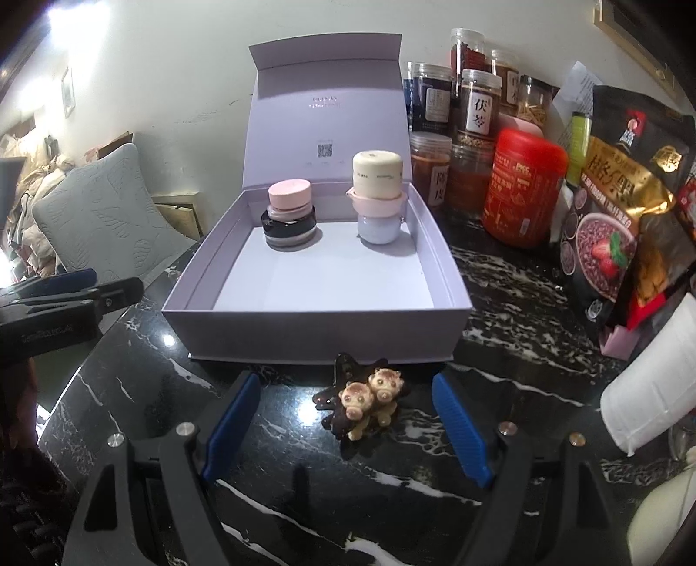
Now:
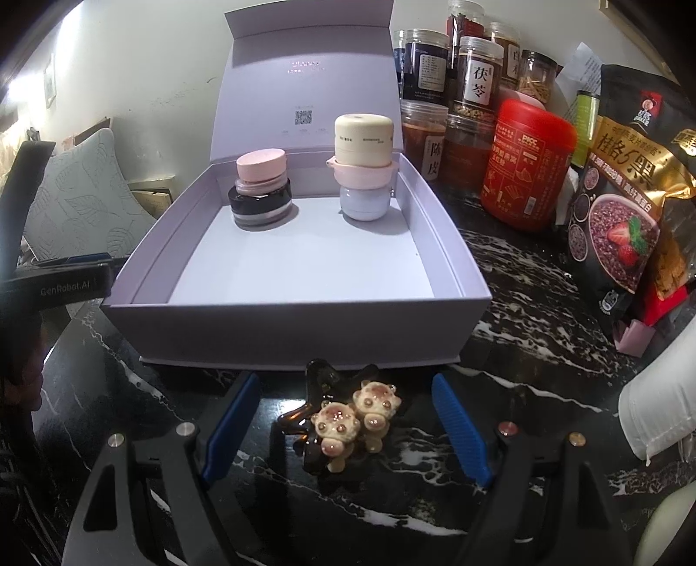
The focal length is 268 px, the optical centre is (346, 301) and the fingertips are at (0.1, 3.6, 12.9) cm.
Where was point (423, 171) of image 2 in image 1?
[430, 197]
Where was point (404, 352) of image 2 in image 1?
[408, 350]
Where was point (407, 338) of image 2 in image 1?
[409, 339]
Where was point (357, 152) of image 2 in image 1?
[372, 186]
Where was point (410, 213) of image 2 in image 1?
[417, 237]
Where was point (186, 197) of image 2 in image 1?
[225, 220]
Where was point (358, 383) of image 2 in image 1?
[372, 370]
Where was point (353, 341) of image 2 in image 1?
[368, 341]
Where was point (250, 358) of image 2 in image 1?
[284, 355]
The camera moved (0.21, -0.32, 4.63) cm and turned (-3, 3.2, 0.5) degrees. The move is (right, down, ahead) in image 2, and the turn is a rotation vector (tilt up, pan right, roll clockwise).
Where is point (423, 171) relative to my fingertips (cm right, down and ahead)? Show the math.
Same point in image 1: (430, 197)
Lens distortion: too large to triangulate
Depth: about 28.6 cm
Right of the camera: about 9.4 cm
Down from the camera: about -15.7 cm
Offset = (right, down, depth) - fingertips = (9.4, -15.7, 28.6) - (0.1, 3.6, 12.9) = (9.3, -19.3, 15.7) cm
Would closing now pinch that exact spot? no
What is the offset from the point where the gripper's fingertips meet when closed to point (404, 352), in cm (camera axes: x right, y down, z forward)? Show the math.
Same point in image 1: (408, 350)
Lens distortion: small
Without the rotation = (408, 350) rotated by (3, -3.2, -0.5) degrees = (392, 335)
Parallax in y = 335 - 352 = -17 px
Pixels from centre = 335 - 301 = 34 px
Depth = (focal length * move down - pixels from centre * move ahead) / parallax = (268 * (-0.32) - 34 * 4.63) / (-17) = (-85.76 - 157.42) / (-17) = -243.18 / (-17) = 14.3 cm
Right of the camera = (x - centre x) * depth / focal length = (404 - 346) * 14.3 / 268 = 3.1 cm
Down from the camera = (y - centre y) * depth / focal length = (352 - 301) * 14.3 / 268 = 2.7 cm
Offset = (right, down, depth) - fingertips = (3.1, 2.7, 14.3) - (0.1, 3.6, 12.9) = (3.0, -0.9, 1.4) cm
Would closing now pinch that exact spot? no
